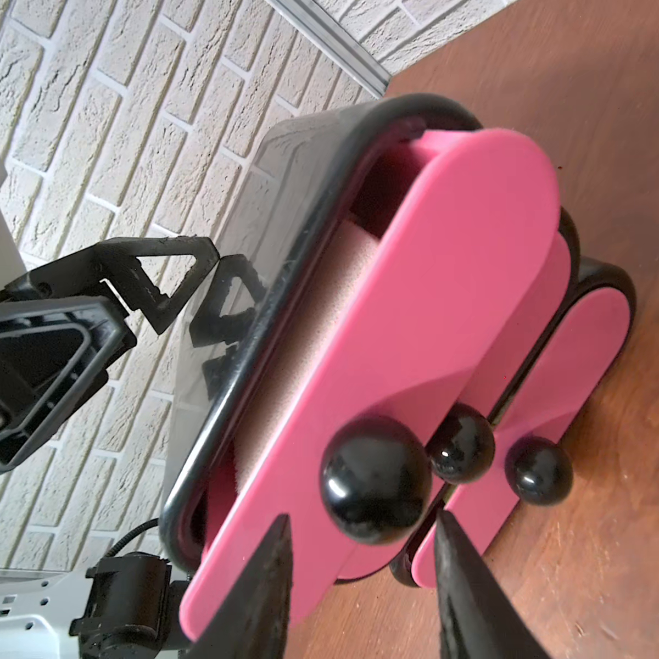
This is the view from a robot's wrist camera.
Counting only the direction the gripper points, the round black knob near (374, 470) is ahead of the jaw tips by 0.009 metres.
